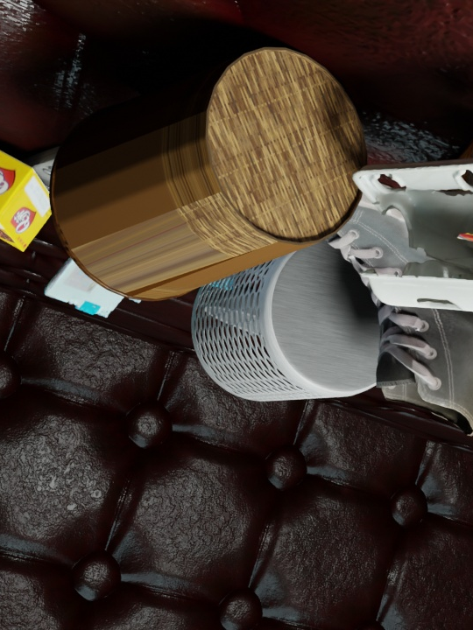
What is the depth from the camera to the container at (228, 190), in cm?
47.0
